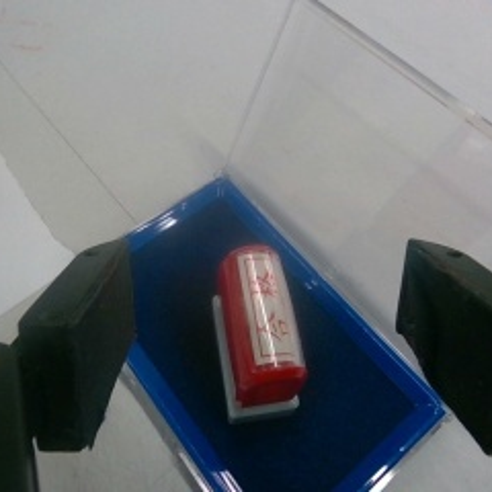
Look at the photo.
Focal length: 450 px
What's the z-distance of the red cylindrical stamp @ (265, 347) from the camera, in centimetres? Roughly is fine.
13
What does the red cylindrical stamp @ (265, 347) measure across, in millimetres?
22
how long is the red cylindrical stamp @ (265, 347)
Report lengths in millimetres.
52
